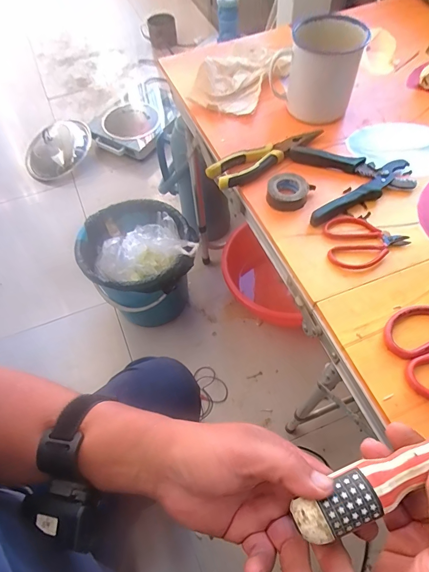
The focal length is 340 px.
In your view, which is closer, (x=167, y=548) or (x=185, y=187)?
(x=167, y=548)

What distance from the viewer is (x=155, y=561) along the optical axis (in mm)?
652

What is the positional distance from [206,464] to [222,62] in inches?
25.85

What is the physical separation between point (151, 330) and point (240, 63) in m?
0.67

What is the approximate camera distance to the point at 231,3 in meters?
0.96

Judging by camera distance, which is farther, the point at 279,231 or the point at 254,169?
the point at 254,169

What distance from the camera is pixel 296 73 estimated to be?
0.57 metres

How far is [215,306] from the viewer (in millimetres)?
1058

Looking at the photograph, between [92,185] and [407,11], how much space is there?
1.14 meters

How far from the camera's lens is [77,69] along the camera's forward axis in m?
1.99

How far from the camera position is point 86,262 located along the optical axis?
90.2 centimetres

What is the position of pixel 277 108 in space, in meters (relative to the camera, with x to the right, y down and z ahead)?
(0.103, -0.273, 0.630)

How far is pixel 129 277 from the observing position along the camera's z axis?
88.2cm

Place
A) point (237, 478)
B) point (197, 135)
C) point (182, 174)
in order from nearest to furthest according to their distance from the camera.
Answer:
point (237, 478) < point (197, 135) < point (182, 174)

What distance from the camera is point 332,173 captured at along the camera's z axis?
20.84 inches

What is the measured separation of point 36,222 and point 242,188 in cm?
126.0

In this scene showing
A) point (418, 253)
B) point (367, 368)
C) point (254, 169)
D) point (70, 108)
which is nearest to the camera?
point (367, 368)

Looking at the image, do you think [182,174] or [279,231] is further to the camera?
[182,174]

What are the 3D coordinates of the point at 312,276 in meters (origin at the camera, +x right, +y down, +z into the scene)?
(0.121, -0.004, 0.432)

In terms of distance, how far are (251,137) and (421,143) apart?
254 mm

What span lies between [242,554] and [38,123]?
8.133 feet

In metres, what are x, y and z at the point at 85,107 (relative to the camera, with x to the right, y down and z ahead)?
(-0.594, -0.777, 1.801)

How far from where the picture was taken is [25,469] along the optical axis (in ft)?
0.85
